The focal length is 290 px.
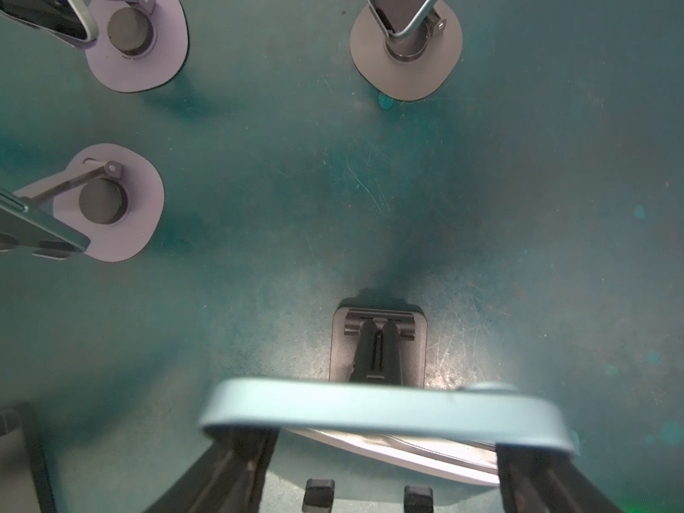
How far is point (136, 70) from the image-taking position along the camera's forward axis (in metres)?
0.251

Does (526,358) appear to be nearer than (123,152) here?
Yes

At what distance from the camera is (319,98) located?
0.231 meters

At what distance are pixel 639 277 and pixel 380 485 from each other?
0.246 meters

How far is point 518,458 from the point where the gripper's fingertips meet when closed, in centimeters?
4.1

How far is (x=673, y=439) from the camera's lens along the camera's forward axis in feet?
0.612

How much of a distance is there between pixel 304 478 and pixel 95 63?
35.0cm

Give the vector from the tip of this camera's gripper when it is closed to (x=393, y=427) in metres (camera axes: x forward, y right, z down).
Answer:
(-0.037, -0.002, -0.016)

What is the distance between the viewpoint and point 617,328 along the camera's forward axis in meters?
0.193

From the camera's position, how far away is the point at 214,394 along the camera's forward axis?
7.0 centimetres

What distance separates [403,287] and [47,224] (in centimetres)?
21.7

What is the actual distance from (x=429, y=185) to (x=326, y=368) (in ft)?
0.507

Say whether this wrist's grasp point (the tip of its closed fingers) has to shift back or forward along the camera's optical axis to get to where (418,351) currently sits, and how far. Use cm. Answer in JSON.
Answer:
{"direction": "forward", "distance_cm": 11.4}

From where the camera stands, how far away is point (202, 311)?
9.58 inches

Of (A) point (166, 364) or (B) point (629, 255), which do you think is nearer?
(B) point (629, 255)

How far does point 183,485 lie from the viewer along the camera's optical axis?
66 millimetres

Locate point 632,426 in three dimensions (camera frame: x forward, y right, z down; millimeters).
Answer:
(191, 217, 120)

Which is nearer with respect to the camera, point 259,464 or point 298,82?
point 259,464

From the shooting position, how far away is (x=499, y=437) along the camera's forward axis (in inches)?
2.26

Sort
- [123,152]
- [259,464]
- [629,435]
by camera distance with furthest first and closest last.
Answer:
1. [123,152]
2. [629,435]
3. [259,464]

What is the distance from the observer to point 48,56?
0.265 metres

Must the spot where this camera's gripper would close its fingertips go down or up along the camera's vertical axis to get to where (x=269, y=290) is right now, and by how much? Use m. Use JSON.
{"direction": "up", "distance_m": 0.024}

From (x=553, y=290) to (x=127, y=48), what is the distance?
1.235 ft

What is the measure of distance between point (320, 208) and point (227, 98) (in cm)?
11.3

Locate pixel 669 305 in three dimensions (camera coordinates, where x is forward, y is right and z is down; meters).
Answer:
(0.187, 0.247, 0.035)

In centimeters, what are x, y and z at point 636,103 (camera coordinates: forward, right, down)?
(19.1, 22.7, -11.0)

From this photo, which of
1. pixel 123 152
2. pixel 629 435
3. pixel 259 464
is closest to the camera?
pixel 259 464
